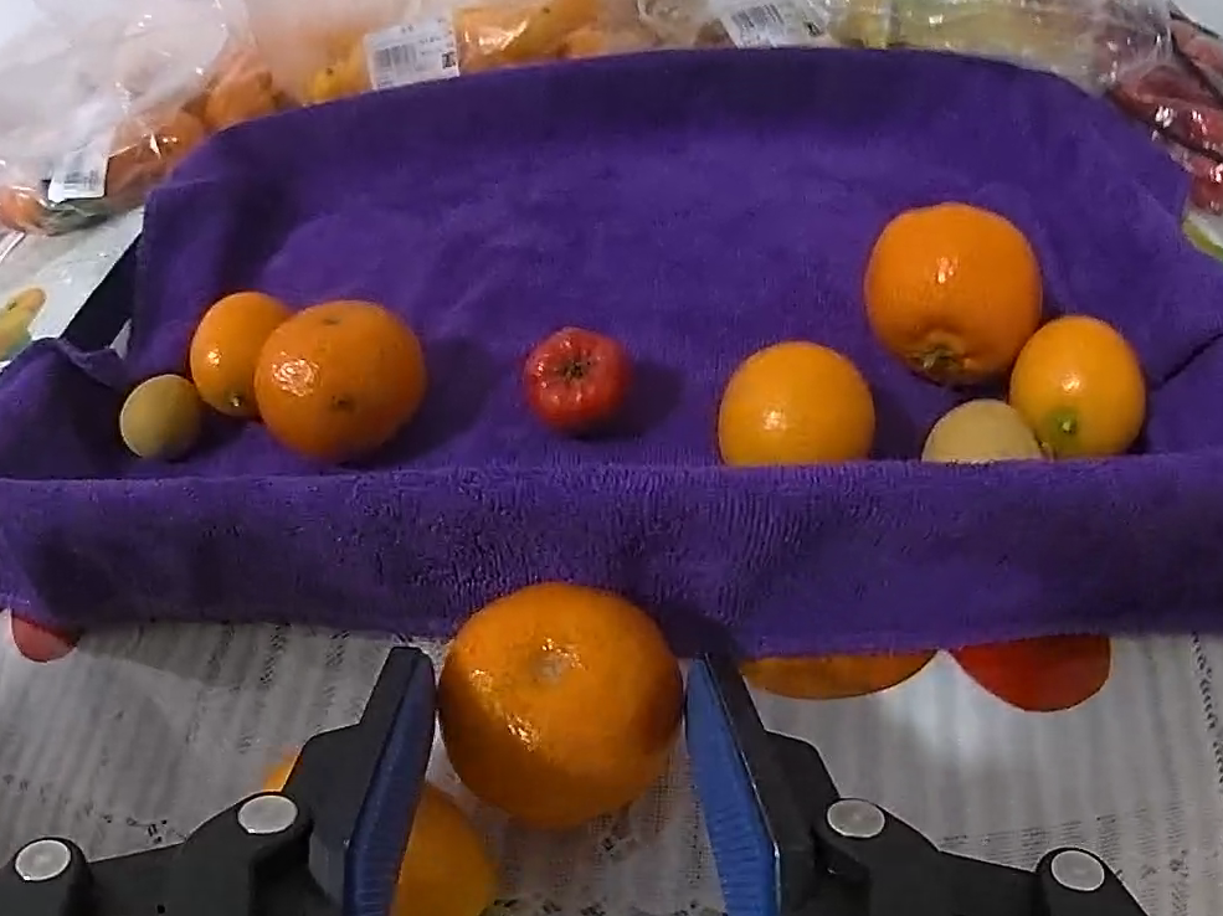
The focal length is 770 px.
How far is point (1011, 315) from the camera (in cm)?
14.2
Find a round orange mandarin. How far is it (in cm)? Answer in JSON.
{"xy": [560, 704], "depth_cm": 10.9}
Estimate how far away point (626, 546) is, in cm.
12.9
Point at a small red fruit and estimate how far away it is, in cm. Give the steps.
Position in the image: (576, 379)
Opposite edges: (525, 367), (625, 395)
Apparent span = √((625 - 525)² + (395 - 367)²) = 104 px
Actual span ≈ 2.3 cm
Distance = focal length · actual span / apparent span = 770 · 2.3 / 104 = 17.0 cm
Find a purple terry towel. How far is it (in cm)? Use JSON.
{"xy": [669, 528], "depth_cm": 12.5}
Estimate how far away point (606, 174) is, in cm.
25.8
